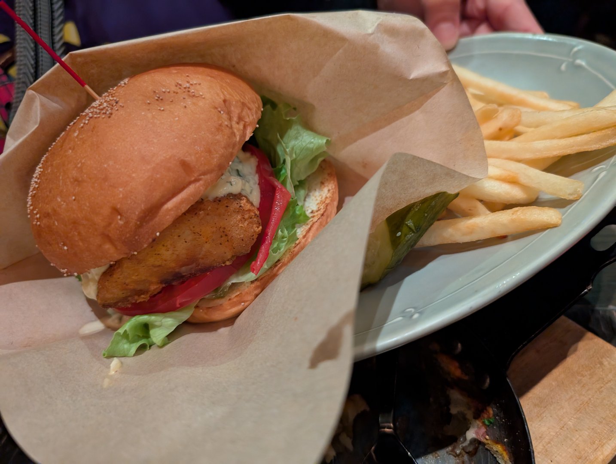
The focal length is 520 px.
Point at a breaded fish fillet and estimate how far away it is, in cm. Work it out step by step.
Position in the image: (183, 250)
Endpoints: (98, 299), (257, 209)
Apparent span = sqrt((257 - 98)^2 + (299 - 209)^2) = 183 px
Physical span ≈ 7.3 cm
Distance from the camera = focal length * physical span / apparent span = 520 * 7.3 / 183 = 20.7 cm
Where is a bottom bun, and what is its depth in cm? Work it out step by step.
Position in the image: (305, 233)
Endpoints: (214, 321), (336, 180)
Apparent span = sqrt((336 - 214)^2 + (321 - 180)^2) = 186 px
Physical span ≈ 8.2 cm
Distance from the camera = focal length * physical span / apparent span = 520 * 8.2 / 186 = 22.9 cm
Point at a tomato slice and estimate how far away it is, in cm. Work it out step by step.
Position in the image: (223, 273)
Endpoints: (137, 315), (285, 188)
Apparent span = sqrt((285 - 137)^2 + (315 - 188)^2) = 195 px
Physical span ≈ 8.3 cm
Distance from the camera = focal length * physical span / apparent span = 520 * 8.3 / 195 = 22.1 cm
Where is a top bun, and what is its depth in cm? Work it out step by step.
Position in the image: (137, 162)
Endpoints: (39, 245), (240, 79)
Apparent span = sqrt((240 - 39)^2 + (245 - 79)^2) = 261 px
Physical span ≈ 9.7 cm
Distance from the camera = focal length * physical span / apparent span = 520 * 9.7 / 261 = 19.3 cm
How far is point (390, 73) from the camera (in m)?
0.213
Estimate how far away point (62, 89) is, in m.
0.217
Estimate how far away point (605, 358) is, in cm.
21.2
